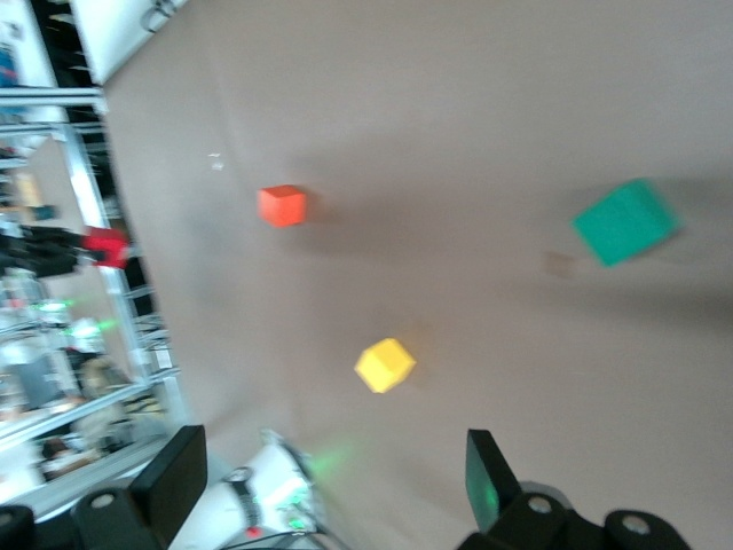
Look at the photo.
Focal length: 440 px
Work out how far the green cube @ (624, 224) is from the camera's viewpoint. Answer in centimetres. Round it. About 33 centimetres.
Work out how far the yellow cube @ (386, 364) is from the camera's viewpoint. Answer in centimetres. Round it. About 62 centimetres.
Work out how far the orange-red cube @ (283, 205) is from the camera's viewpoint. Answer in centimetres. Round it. About 70 centimetres.
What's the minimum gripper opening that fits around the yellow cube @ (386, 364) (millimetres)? About 76 millimetres.
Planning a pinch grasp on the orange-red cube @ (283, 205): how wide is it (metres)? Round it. About 0.08 metres.
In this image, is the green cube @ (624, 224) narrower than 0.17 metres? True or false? True.
